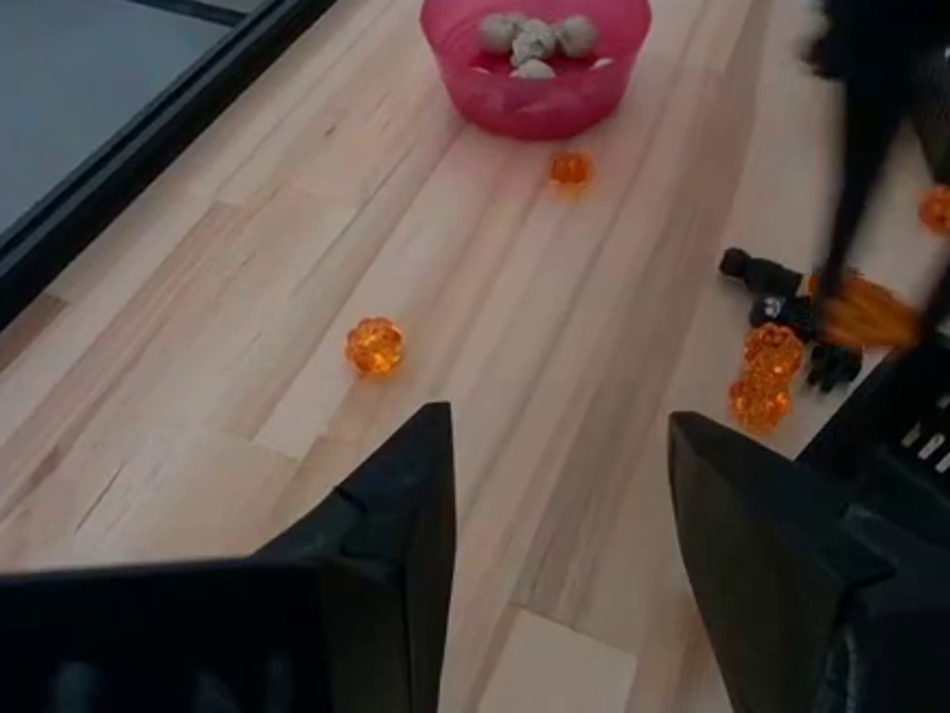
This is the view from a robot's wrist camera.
Measured across, the orange bead @ column 373, row 340 comes to 22 millimeters.
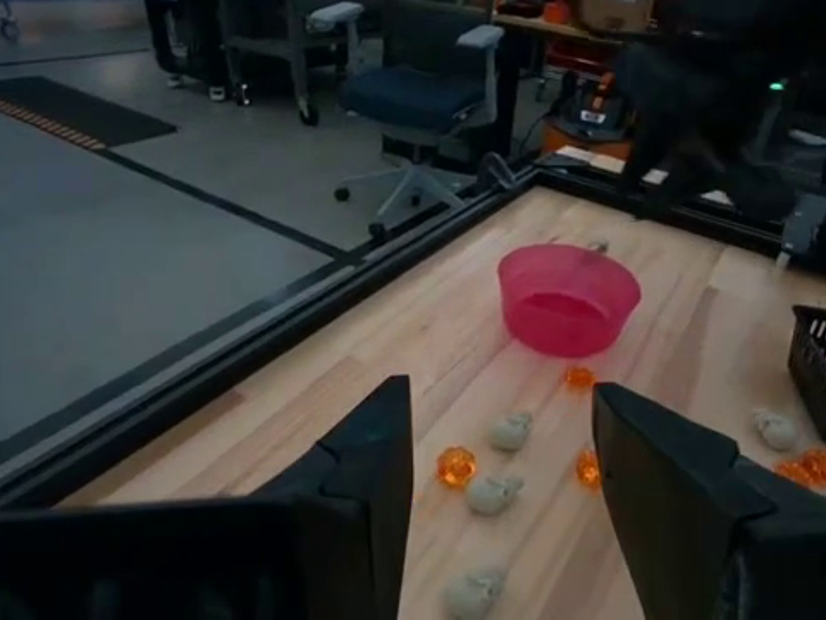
Measured across, the pink bowl @ column 572, row 293 comes to 111 millimeters.
